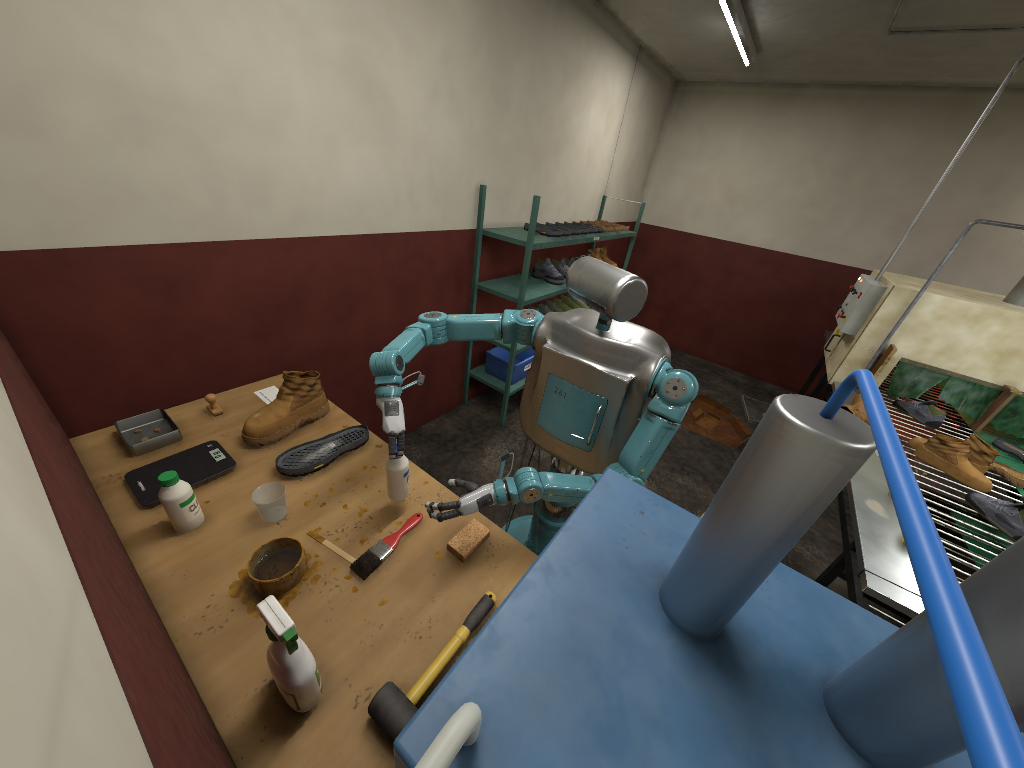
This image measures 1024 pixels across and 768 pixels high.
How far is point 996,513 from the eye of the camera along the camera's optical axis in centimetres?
150.1

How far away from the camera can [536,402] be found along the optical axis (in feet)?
3.836

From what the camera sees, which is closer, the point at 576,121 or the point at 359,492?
the point at 359,492

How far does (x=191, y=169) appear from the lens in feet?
3.833

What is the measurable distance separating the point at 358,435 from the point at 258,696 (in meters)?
0.719

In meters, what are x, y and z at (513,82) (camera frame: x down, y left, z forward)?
(-1.718, -0.009, 2.073)

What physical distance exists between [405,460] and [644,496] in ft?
2.169

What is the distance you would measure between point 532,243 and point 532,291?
1.429ft

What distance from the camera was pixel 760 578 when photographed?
30.6cm

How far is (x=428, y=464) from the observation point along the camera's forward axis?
2.360 metres

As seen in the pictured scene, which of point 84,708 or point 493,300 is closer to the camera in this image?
point 84,708

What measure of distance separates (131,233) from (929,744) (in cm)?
185.1

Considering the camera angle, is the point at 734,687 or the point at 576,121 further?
the point at 576,121

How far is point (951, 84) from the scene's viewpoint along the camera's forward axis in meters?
2.757

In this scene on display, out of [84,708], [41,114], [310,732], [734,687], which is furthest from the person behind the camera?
[41,114]

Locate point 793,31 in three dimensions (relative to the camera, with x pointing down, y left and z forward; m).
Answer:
(-2.262, -1.806, 2.334)

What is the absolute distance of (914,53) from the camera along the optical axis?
7.766 feet

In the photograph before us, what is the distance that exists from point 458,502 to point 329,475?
52.2 cm

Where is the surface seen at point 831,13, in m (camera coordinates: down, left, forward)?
(-2.096, -1.807, 2.058)

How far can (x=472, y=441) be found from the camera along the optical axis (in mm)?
2612

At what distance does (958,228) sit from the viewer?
3008mm

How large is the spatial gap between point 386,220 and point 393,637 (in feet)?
5.644

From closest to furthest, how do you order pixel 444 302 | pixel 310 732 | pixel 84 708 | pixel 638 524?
1. pixel 84 708
2. pixel 638 524
3. pixel 310 732
4. pixel 444 302
